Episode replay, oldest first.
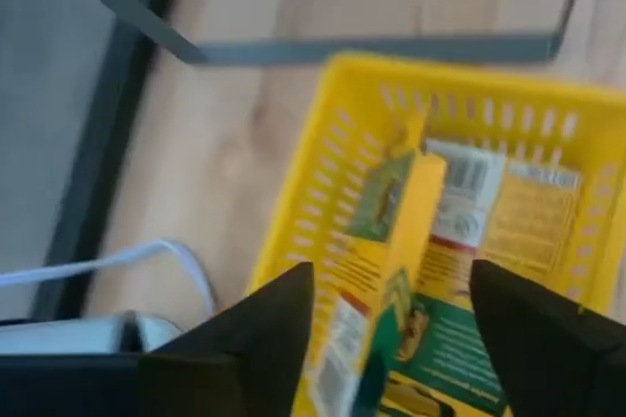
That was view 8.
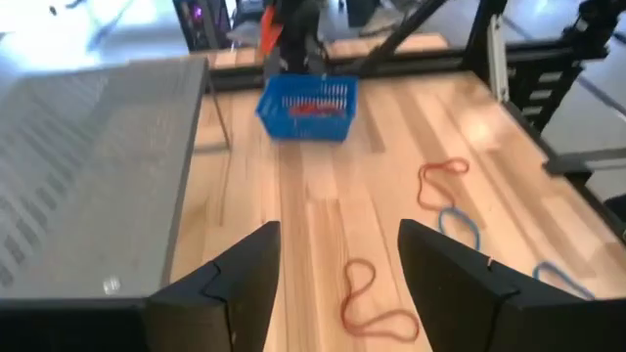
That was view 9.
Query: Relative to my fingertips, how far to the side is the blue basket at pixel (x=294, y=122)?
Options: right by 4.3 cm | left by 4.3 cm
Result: left by 4.3 cm
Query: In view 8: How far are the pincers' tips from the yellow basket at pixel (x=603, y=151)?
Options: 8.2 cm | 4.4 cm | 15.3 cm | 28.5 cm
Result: 8.2 cm
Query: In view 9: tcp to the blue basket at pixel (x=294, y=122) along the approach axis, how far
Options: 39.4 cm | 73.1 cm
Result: 39.4 cm
